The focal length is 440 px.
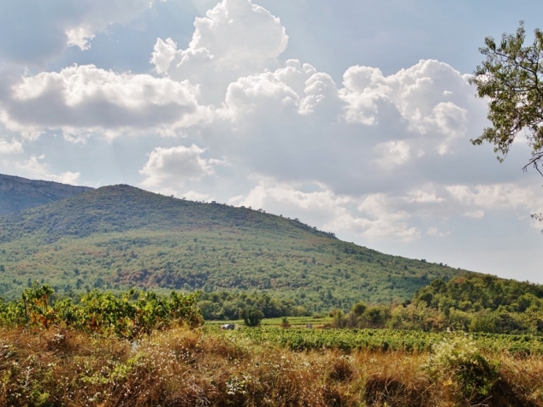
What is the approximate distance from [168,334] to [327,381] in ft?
11.5

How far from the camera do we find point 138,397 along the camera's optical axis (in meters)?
7.45

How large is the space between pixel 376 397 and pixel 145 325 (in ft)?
19.7

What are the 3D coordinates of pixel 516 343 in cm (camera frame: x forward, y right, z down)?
(2265, 1264, 721)

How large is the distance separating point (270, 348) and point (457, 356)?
3.86 m

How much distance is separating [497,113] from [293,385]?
908 centimetres

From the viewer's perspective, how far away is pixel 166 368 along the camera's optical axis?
26.2ft

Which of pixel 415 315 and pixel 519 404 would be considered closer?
pixel 519 404

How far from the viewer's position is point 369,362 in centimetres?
938

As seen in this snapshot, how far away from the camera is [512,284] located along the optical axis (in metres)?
68.2

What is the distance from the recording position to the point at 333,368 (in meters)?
9.04

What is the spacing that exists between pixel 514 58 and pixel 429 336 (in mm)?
22592

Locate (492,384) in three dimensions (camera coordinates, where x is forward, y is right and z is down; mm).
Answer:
(8698, 4384, 3583)

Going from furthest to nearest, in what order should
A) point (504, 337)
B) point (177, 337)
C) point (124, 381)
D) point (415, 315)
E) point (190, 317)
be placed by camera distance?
point (415, 315)
point (504, 337)
point (190, 317)
point (177, 337)
point (124, 381)

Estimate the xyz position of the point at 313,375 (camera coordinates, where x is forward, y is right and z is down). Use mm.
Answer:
(8675, 830, 3423)

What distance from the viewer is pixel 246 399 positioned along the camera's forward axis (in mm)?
8057

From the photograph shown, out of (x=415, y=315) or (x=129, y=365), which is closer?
(x=129, y=365)

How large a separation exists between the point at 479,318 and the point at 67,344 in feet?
186

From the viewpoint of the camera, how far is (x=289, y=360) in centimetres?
898

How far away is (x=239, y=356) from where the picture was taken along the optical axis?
30.0ft

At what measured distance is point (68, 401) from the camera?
725cm

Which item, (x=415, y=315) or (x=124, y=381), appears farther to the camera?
(x=415, y=315)

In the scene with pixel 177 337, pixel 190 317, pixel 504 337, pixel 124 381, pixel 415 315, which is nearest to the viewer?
pixel 124 381
